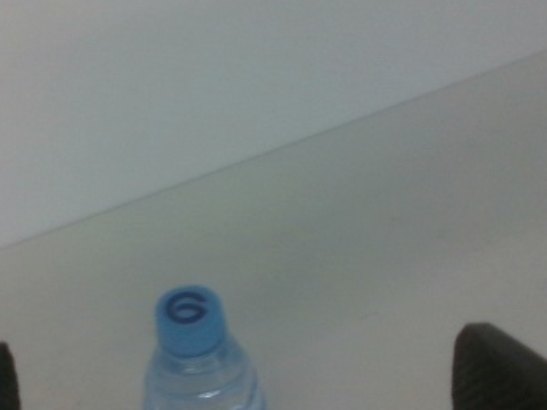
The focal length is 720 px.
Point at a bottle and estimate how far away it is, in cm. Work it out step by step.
Location: (207, 401)
Edges: (145, 391), (259, 384)
Size in the image = √((259 − 145)² + (391 − 384)²) = 114 px
Physical size ≈ 5.7 cm
Distance = focal length × physical size ÷ size in the image = 720 × 5.7 ÷ 114 = 36.0 cm
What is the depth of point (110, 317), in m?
0.57
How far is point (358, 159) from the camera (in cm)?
70.0
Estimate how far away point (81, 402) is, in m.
0.50
